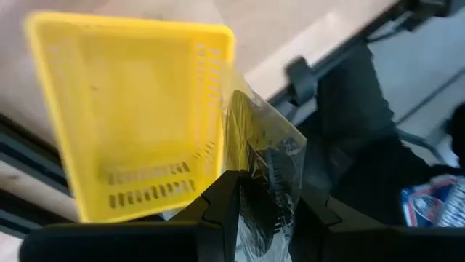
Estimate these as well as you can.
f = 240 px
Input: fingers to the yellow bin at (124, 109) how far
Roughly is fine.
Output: 0.16 m from the fingertips.
